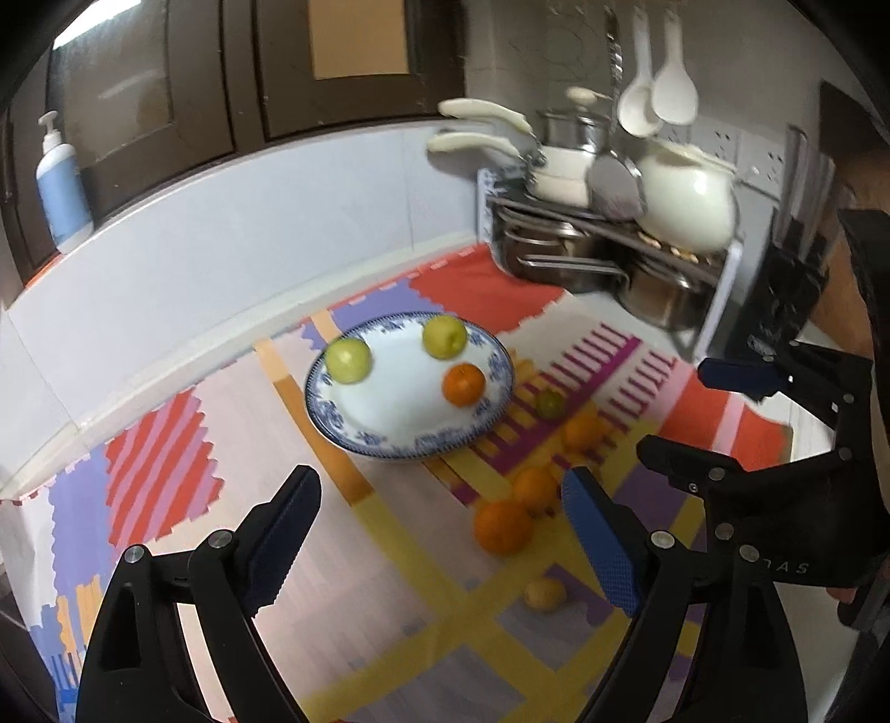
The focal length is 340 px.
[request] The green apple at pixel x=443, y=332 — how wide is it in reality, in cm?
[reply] 4.8 cm or so.
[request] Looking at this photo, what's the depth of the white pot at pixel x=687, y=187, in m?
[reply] About 0.254 m.
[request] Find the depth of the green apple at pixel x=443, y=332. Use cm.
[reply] Roughly 35.7 cm from the viewpoint.
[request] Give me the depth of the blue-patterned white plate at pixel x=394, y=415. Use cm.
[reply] Depth: 32.6 cm.
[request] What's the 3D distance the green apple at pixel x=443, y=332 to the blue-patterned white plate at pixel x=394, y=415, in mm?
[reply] Around 101 mm.
